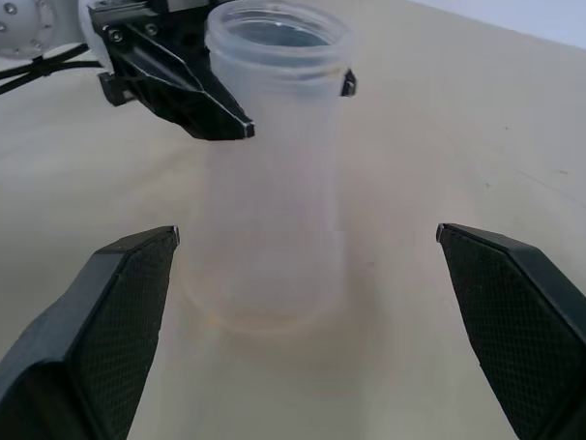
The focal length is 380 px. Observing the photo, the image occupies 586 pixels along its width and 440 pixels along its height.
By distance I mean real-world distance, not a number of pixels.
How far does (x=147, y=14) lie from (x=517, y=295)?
5.76 inches

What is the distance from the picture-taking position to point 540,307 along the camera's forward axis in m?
0.064

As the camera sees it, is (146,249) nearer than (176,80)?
Yes

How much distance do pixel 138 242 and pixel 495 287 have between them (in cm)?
7.4

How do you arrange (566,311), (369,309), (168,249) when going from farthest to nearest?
(369,309)
(168,249)
(566,311)

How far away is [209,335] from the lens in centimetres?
17.2

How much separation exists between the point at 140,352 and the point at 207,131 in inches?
2.76

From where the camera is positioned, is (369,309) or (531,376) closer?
(531,376)

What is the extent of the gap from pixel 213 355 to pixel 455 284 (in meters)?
0.109

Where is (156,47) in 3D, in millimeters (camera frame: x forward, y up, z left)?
(130, 59, 47)

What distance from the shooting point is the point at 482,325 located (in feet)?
0.265

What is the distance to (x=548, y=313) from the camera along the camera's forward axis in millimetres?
62

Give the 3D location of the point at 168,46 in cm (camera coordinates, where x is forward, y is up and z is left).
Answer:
(13.1, 6.0, 4.3)

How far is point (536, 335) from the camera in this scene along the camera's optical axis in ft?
0.212

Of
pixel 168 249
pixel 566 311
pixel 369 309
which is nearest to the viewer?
pixel 566 311

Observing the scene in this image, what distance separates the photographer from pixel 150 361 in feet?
0.261

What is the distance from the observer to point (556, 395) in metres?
0.060

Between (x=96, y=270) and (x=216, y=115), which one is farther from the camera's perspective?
(x=216, y=115)

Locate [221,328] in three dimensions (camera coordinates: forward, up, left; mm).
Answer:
(175, -50, 33)

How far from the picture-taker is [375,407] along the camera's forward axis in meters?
0.146

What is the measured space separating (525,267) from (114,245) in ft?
0.265

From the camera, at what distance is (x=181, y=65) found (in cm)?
12.3

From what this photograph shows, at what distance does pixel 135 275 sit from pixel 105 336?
0.014 metres
